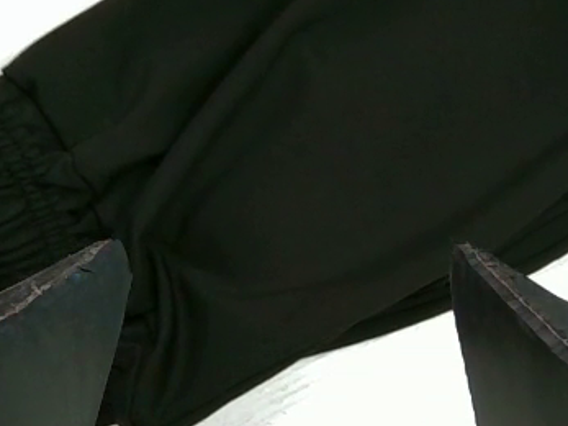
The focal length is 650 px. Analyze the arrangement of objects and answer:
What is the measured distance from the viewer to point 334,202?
10.72 inches

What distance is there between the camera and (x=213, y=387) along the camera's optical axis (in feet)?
0.849

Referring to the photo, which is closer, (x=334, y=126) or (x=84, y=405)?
(x=84, y=405)

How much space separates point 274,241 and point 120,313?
11.8 centimetres

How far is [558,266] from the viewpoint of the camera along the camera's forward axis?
1.033ft

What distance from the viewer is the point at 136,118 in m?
0.262

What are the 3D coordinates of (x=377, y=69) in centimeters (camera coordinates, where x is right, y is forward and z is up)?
(4.2, 28.7, 6.5)

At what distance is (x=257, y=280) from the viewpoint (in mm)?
260

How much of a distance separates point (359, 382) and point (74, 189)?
0.148 meters

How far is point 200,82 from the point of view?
27.0cm

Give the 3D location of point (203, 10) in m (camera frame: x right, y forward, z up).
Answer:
(-0.035, 0.276, 0.088)

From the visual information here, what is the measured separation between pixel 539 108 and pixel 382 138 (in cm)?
8.6

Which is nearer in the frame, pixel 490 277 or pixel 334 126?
pixel 490 277

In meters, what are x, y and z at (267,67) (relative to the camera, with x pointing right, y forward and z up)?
(-0.007, 0.275, 0.062)

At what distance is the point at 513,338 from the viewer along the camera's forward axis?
0.339 feet

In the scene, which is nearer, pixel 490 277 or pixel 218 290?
pixel 490 277

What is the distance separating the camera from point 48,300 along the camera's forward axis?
0.111 m

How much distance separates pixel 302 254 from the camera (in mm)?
266

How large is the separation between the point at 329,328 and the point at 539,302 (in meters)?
0.171

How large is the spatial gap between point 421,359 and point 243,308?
0.093 m

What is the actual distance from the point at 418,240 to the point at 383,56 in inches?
3.32
